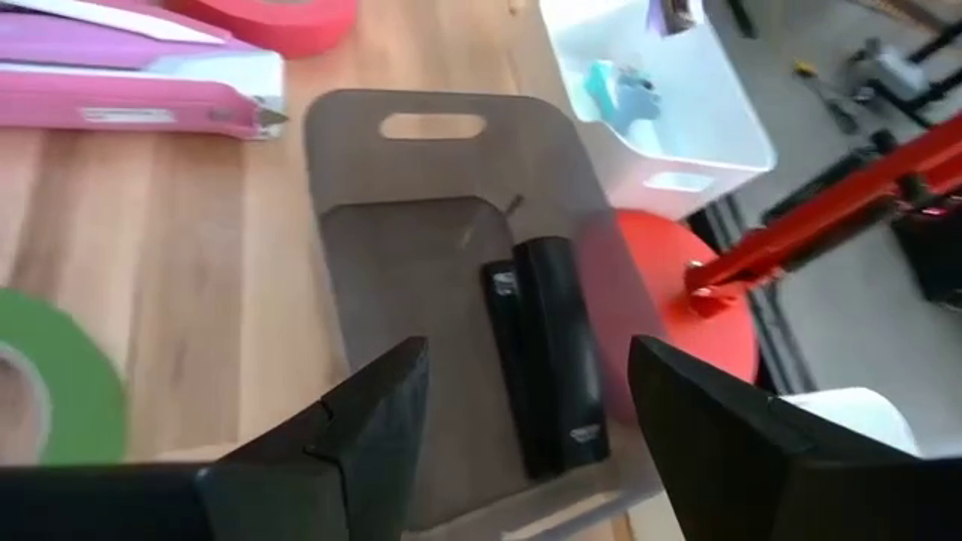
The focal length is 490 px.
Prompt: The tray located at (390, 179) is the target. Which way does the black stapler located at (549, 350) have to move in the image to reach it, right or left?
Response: left

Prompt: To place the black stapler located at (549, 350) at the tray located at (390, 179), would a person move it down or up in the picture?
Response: up

